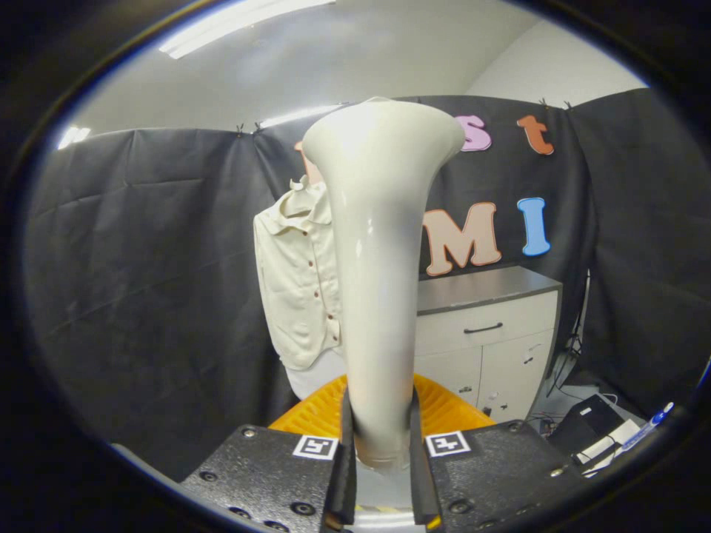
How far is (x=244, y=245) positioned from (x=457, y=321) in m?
0.85

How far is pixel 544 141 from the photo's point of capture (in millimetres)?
752

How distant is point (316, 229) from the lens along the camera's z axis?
703mm

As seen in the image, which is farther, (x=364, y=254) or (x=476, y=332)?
(x=476, y=332)

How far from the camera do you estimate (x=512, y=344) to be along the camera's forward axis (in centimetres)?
56.2

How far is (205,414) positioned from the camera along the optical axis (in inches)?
23.65

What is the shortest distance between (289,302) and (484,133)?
113.5cm

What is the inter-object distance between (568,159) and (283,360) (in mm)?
1642

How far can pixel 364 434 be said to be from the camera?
0.297 feet

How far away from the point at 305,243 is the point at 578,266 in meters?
1.28

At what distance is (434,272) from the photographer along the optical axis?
98.8 centimetres

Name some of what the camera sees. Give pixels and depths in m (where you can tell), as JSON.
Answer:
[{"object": "pen", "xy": [646, 428]}, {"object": "white cabinet", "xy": [496, 333], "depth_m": 0.566}, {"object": "cream button-up shirt", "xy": [297, 281], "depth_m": 0.729}, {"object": "white garment steamer", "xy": [379, 251], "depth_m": 0.090}]

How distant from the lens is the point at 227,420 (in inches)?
26.07

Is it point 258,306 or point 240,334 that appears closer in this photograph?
point 240,334

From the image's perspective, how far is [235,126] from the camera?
92.5 centimetres

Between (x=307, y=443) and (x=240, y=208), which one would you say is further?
(x=240, y=208)

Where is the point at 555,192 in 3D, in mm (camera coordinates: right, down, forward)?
(917, -418, 796)

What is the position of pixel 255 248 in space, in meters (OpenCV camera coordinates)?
(-0.338, -0.072, 0.773)
